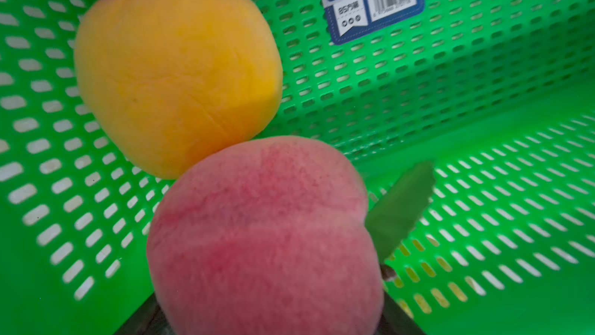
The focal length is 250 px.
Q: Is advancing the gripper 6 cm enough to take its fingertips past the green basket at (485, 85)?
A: No
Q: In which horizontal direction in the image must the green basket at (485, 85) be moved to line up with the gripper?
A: left
